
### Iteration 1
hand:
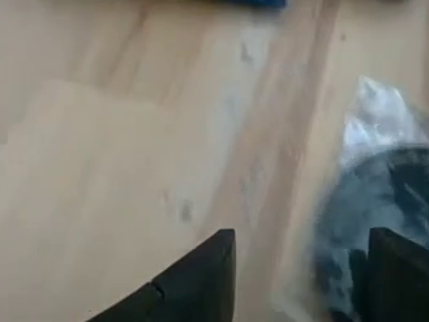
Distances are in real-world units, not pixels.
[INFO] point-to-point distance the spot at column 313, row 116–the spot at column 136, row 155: 62mm
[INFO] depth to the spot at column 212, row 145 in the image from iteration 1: 140mm
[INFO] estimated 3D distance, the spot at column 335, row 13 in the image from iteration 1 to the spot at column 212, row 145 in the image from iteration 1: 80mm

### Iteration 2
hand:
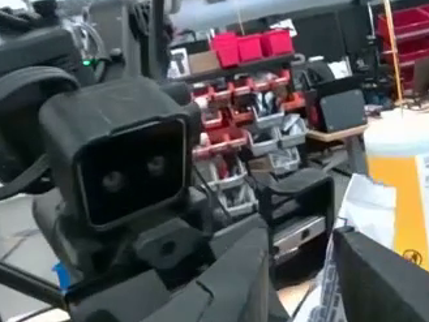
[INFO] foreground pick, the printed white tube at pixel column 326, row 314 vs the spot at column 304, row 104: The printed white tube at pixel column 326, row 314

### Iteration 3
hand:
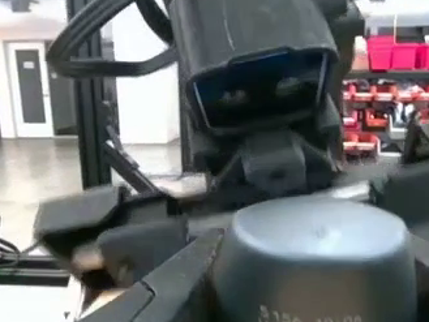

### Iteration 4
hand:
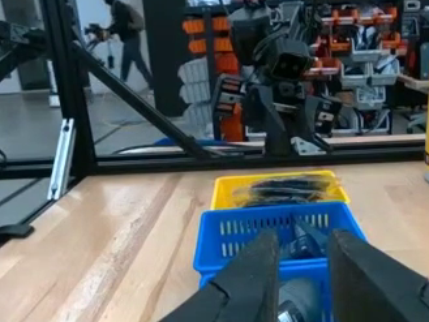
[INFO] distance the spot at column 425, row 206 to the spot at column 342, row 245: 518mm
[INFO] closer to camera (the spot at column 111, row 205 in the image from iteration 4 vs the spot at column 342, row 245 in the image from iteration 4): The spot at column 342, row 245 in the image from iteration 4
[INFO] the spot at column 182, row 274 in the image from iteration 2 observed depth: 171mm
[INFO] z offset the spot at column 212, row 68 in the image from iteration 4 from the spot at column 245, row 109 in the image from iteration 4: 2168mm
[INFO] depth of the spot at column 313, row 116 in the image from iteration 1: 146mm
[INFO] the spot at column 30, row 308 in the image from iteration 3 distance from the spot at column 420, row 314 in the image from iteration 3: 707mm
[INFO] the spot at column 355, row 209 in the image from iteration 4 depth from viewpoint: 553mm
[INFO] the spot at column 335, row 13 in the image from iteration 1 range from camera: 170mm
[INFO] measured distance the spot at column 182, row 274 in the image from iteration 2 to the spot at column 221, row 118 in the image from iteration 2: 2118mm
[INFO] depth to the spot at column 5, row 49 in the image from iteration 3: 5320mm
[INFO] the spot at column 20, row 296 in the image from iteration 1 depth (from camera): 118mm
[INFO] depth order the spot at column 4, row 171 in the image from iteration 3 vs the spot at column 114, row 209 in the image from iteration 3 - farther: The spot at column 4, row 171 in the image from iteration 3
